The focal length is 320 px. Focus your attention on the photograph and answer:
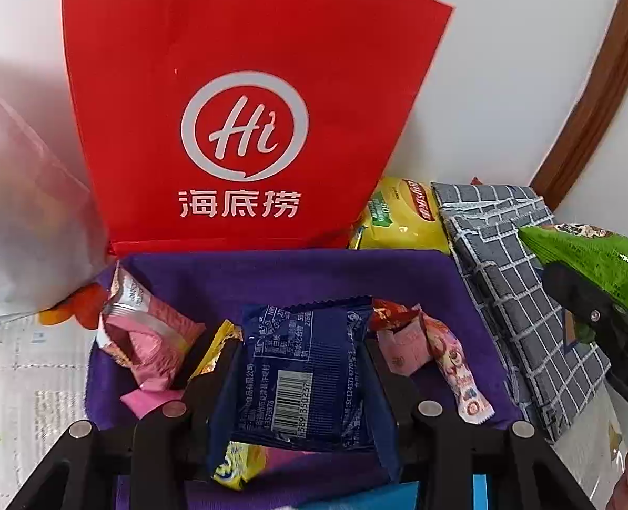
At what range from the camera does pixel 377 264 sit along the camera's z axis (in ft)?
1.061

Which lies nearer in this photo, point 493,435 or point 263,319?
point 493,435

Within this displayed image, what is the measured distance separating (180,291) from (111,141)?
0.147m

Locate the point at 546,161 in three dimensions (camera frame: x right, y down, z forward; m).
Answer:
(0.451, -0.185, 0.489)

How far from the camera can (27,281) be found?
0.599 feet

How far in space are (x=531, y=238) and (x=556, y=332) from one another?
0.302m

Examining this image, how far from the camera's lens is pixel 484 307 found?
31.9 cm

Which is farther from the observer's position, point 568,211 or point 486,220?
point 568,211

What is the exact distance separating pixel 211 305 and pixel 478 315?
26.5cm

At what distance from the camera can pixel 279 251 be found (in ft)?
0.955

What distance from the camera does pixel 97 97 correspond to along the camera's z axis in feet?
0.471

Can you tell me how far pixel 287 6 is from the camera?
5.35 inches

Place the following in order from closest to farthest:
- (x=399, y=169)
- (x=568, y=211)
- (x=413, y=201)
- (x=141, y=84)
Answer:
(x=141, y=84) < (x=413, y=201) < (x=399, y=169) < (x=568, y=211)

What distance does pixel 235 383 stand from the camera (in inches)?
3.63

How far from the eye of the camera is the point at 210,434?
65 millimetres

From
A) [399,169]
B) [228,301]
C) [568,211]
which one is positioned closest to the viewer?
[228,301]

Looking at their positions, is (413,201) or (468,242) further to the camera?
(413,201)

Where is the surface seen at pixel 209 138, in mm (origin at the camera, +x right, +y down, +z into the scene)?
(-68, -77, 194)

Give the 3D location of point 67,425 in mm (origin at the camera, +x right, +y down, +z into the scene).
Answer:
(-193, 133, 173)

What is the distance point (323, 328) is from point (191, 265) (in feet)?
0.633

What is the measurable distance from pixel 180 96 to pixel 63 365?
0.234 m

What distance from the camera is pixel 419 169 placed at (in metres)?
0.434

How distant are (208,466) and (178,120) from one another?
18.8cm
